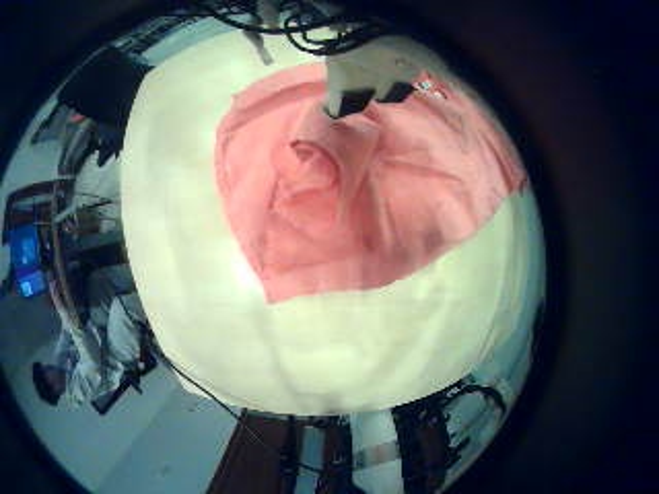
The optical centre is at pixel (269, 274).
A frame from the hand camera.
Is the spot at (369, 342) nearer to the camera than the spot at (180, 291), or the other way round? Answer: The spot at (369, 342).
In terms of distance from the camera, does the spot at (171, 385) exceed the spot at (217, 350)? Answer: Yes.
From the spot at (379, 355), how far is the spot at (180, 291)? Report lengths in millimeters. Answer: 276 millimeters.
Ranking the spot at (379, 355) and the spot at (408, 311) by distance from the camera, which comes out farther? Answer: The spot at (379, 355).
How far back from the lens is the spot at (219, 326)? Report lengths in millimeters. Answer: 191 millimeters.
Say how far the spot at (171, 385) is from the spot at (369, 342). Report lengths in millimeters. Answer: 2156 millimeters.
